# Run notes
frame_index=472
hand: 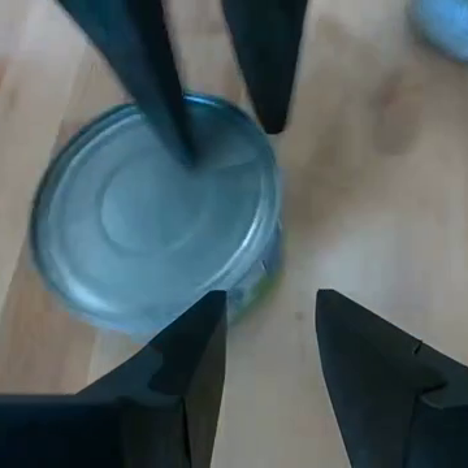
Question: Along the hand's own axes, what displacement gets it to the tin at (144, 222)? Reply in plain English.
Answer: Relative to the jaws and in their own frame, the tin at (144, 222) is 4.1 centimeters left, 1.3 centimeters up and 3.5 centimeters forward.

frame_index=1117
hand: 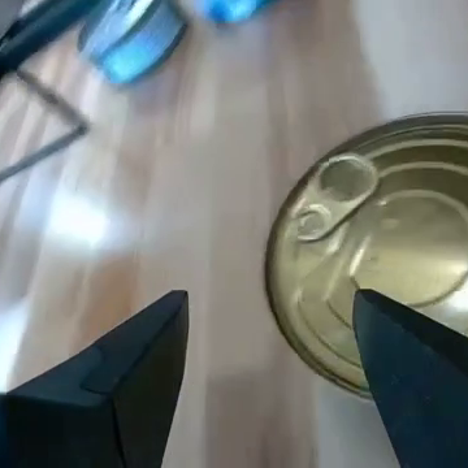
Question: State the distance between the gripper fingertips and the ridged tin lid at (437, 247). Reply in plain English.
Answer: The ridged tin lid at (437, 247) is located 4.9 centimeters from the end effector's fingertips.

